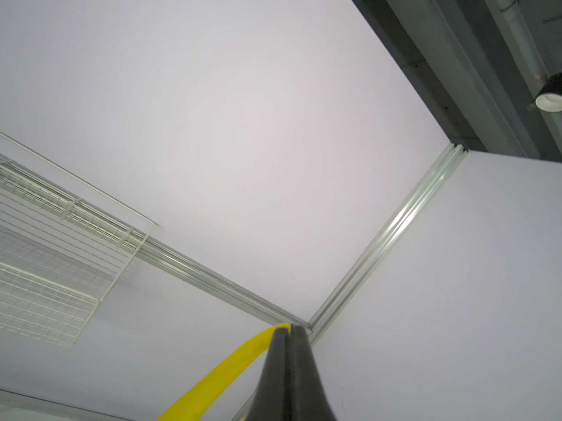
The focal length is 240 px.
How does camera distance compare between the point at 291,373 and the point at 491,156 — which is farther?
the point at 491,156

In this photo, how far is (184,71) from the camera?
38.6 cm

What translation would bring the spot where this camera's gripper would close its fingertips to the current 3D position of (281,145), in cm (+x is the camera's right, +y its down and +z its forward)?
(-0.2, -16.7, 35.9)

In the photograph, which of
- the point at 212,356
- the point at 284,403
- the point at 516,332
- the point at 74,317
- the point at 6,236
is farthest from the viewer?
the point at 212,356

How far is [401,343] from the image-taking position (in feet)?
1.455

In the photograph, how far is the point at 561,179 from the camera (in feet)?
1.215

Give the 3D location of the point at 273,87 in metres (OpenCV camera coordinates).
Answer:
(-0.013, -0.206, 0.420)

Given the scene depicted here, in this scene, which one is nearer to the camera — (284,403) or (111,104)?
(284,403)

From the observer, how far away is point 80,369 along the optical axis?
0.518m

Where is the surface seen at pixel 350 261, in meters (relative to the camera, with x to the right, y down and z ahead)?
(0.172, 0.117, 0.583)

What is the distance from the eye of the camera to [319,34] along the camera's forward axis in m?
0.408

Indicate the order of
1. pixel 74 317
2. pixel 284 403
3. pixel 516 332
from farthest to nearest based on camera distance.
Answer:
1. pixel 74 317
2. pixel 516 332
3. pixel 284 403

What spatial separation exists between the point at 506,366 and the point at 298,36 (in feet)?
1.843

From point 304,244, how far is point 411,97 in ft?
1.202

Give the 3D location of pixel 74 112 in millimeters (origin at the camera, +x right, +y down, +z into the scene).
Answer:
(-323, -143, 375)

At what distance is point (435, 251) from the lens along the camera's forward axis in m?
0.479

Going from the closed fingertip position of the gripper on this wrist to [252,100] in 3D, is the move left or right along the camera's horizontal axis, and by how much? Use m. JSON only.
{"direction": "left", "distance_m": 0.053}

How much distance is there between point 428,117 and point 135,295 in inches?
27.99

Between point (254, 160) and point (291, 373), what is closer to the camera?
point (291, 373)

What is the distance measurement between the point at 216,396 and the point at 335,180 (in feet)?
1.522

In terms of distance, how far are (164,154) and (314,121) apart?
0.918ft

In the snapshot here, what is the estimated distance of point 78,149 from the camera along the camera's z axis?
391mm

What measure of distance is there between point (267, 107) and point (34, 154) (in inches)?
14.89

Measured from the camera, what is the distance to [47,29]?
338 millimetres

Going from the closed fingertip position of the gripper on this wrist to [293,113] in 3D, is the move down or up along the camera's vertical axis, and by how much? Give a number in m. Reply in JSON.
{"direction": "up", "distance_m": 0.220}

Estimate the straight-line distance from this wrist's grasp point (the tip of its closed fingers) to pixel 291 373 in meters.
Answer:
0.026

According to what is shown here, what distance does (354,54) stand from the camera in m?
0.430
